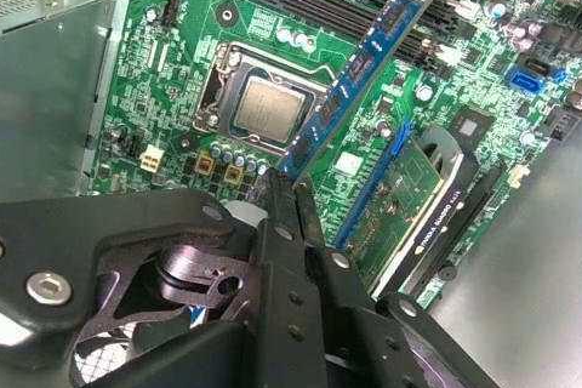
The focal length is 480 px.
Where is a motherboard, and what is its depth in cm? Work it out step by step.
Position in the image: (241, 35)
Edges: (117, 54), (556, 141)
Apparent size = sqrt((556 - 117)^2 + (141 - 54)^2) = 448 px
Real size: about 25.3 cm
Depth = focal length * real size / apparent size = 480 * 25.3 / 448 = 27.1 cm
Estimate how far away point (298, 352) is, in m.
0.081
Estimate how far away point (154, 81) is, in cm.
26.8
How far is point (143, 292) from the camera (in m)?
0.113
